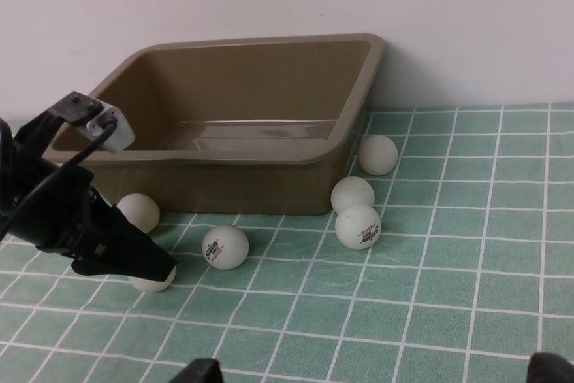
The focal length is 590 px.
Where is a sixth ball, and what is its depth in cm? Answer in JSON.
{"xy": [379, 153], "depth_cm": 57.8}
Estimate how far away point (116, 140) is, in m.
0.47
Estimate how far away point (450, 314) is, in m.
0.46
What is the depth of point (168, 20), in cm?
68.7
